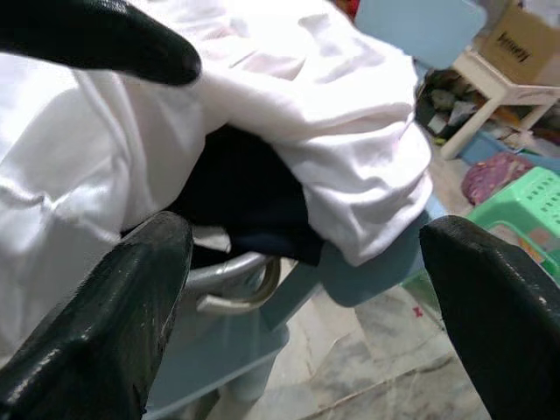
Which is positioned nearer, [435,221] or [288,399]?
[435,221]

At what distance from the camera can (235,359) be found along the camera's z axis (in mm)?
556

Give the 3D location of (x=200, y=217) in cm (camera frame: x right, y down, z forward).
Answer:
(-6.2, 0.9, 28.9)

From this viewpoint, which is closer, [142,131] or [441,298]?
[441,298]

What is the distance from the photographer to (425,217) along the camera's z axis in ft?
1.042

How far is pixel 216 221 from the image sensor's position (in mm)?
291

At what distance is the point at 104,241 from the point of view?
20.2 centimetres

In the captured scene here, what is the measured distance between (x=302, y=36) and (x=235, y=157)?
5.11 inches

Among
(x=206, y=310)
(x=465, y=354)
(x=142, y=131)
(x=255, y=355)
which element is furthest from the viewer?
(x=255, y=355)

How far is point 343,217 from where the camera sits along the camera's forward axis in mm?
283

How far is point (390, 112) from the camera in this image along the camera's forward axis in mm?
306

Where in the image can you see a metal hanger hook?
[249,306]

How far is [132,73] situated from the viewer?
0.344ft

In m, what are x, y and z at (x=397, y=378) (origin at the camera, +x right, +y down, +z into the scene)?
(0.304, 0.435, 0.899)

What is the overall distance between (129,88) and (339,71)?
0.189 metres

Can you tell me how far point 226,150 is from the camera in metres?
0.284

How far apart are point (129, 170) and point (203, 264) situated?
0.108 meters

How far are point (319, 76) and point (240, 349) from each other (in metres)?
0.439
